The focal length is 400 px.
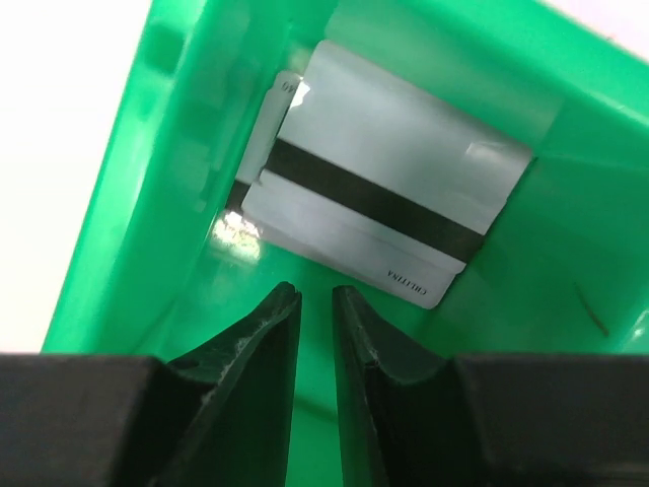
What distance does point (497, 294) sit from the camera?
0.137m

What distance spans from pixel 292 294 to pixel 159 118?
68 mm

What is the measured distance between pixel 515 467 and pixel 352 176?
124mm

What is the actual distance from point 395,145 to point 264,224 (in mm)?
58

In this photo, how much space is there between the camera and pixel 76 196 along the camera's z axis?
15.5 centimetres

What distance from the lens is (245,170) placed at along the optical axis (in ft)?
0.487

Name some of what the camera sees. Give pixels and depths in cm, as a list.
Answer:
- white card (380, 208): 15.0 cm

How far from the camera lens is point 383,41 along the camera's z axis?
4.08 inches

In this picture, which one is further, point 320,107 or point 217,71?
point 320,107

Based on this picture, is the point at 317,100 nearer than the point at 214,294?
Yes

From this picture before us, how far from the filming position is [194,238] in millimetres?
141

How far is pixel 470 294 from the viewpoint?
15.2 centimetres

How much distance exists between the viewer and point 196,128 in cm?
9.0

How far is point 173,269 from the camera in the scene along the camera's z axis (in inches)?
5.28

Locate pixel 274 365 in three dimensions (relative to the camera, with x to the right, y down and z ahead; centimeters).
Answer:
(-0.9, 2.4, 7.5)

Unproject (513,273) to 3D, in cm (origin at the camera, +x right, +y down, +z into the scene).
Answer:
(6.4, 1.1, 13.3)

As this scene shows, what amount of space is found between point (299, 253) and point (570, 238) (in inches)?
3.64

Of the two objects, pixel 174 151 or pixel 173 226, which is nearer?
pixel 174 151
